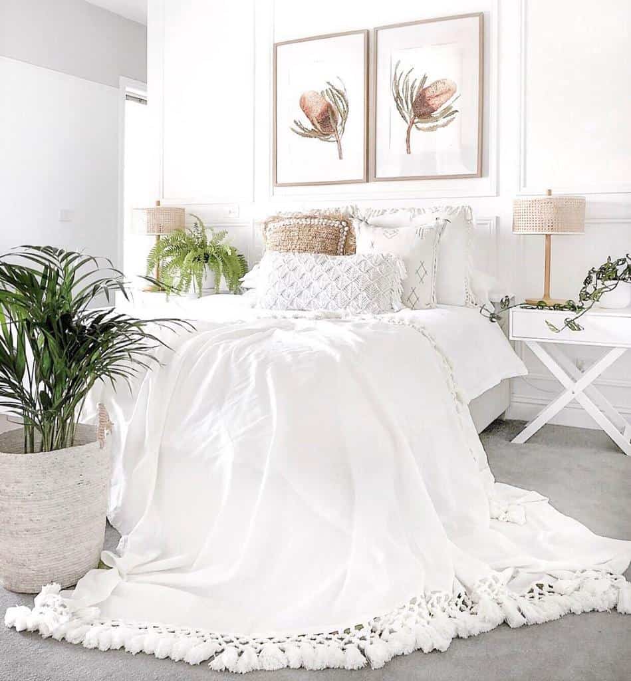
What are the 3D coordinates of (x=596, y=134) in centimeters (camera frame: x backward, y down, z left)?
(-366, -101, -138)

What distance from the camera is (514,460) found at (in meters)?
3.22

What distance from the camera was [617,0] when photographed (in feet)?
11.8

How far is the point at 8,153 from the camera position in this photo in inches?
198

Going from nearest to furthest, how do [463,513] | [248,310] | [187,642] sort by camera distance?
[187,642] < [463,513] < [248,310]

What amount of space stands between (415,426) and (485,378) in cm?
102

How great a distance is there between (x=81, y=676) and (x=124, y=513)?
2.33 feet

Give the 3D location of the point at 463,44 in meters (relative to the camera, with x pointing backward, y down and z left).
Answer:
(-3.95, -1.56, -0.78)

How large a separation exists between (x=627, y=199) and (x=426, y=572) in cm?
245

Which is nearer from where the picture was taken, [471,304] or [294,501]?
[294,501]

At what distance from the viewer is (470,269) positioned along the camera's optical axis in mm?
3693

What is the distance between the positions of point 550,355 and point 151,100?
3092 mm

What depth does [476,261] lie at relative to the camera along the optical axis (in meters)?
3.99

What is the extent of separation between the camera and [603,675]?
160 cm

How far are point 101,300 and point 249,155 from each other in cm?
179

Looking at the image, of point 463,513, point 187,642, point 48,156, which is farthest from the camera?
point 48,156

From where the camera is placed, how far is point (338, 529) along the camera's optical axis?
1.89 metres

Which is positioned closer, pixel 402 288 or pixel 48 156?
pixel 402 288

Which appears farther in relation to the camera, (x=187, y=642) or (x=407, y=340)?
(x=407, y=340)

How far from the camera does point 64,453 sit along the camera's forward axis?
191 centimetres

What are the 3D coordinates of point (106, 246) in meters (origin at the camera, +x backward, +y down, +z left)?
(-5.73, -0.72, 1.60)

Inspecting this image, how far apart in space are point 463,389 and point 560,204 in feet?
4.06

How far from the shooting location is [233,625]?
1.73 meters
